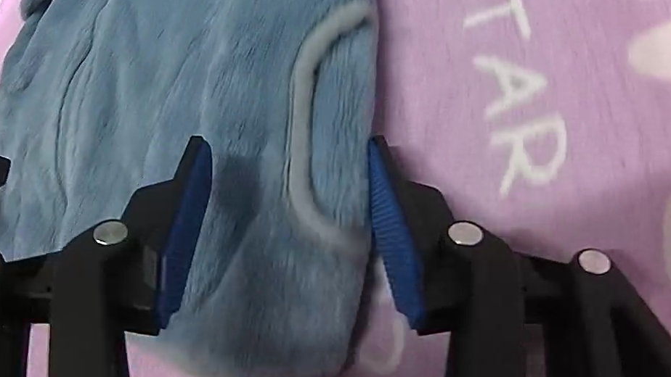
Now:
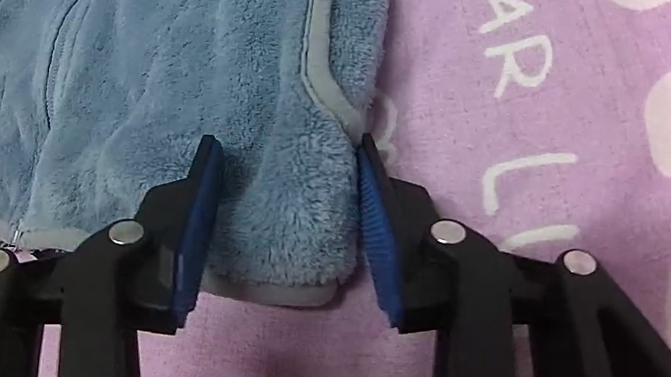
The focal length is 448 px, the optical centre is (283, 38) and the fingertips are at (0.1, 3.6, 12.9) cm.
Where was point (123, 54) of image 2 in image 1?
[124, 134]
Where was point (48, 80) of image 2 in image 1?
[58, 151]
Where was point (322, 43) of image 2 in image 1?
[304, 152]
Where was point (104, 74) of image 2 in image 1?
[110, 154]
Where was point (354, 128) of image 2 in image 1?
[340, 245]
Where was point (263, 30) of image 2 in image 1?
[245, 132]
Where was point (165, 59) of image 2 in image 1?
[161, 142]
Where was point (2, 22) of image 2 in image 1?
[20, 81]
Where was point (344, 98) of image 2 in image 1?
[329, 214]
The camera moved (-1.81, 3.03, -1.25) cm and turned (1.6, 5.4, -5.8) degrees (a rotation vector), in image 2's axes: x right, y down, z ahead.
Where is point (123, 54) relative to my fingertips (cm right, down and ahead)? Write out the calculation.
Match in image 1: (124, 134)
Lens distortion: small
Without the rotation = (124, 134) rotated by (-1.6, -5.4, 5.8) degrees = (63, 132)
Disparity in y = 132 - 54 = 78 px
Pixels from centre = 132 - 38 = 94 px
Depth = (focal length · move down - pixels from centre · move ahead) / disparity = (448 · 3.03 - 94 · (-1.25)) / 78 = (1357.44 - (-117.5)) / 78 = 1474.94 / 78 = 18.9 cm
Right of the camera ≈ -7.2 cm
Down from the camera ≈ 0.7 cm
From the fingertips = (right, down, depth) - fingertips = (-7.2, 0.7, 18.9) - (0.1, 3.6, 12.9) = (-7.3, -2.9, 6.0) cm
Would the fingertips close on that exact spot? no
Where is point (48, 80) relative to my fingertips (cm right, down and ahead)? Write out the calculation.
Match in image 1: (58, 151)
Lens distortion: too large to triangulate
Depth ≈ 20.4 cm
Right of the camera ≈ -12.0 cm
Down from the camera ≈ 2.2 cm
From the fingertips = (right, down, depth) - fingertips = (-12.0, 2.2, 20.4) - (0.1, 3.6, 12.9) = (-12.1, -1.4, 7.5) cm
Would the fingertips close on that exact spot? no
